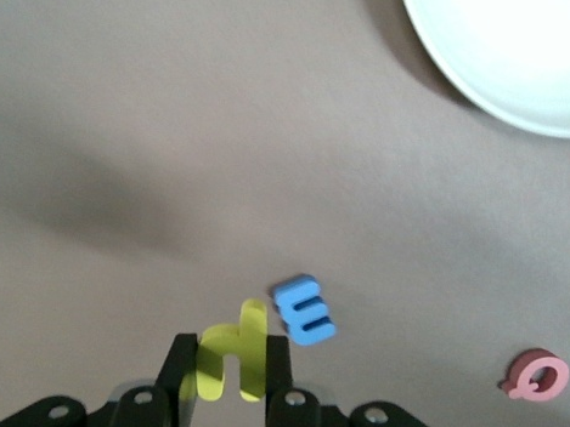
depth of the yellow lowercase letter (cm) = 14.8
the spot at pixel (139, 201) camera distance (cm) = 22.8
